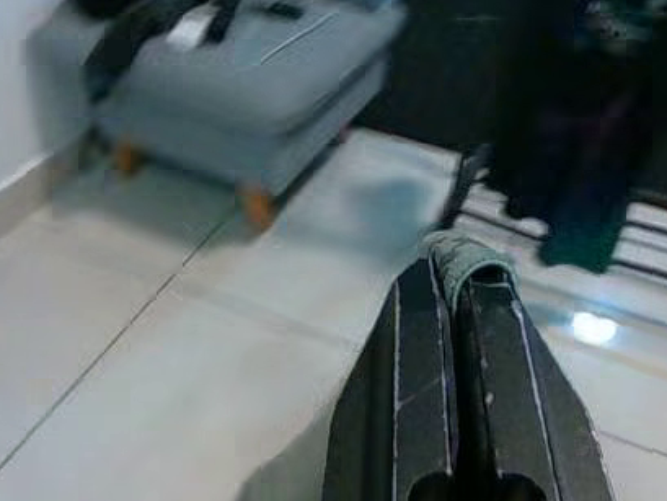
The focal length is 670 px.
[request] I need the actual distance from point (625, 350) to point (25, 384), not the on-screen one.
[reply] ~89 centimetres
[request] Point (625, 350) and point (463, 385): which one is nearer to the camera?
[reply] Point (463, 385)
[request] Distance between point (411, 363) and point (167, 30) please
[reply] ~104 centimetres
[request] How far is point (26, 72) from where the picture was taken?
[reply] ~109 centimetres
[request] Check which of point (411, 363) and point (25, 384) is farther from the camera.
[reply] Point (25, 384)
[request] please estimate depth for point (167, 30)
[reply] ~102 centimetres
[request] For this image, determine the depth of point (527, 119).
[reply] ~91 centimetres
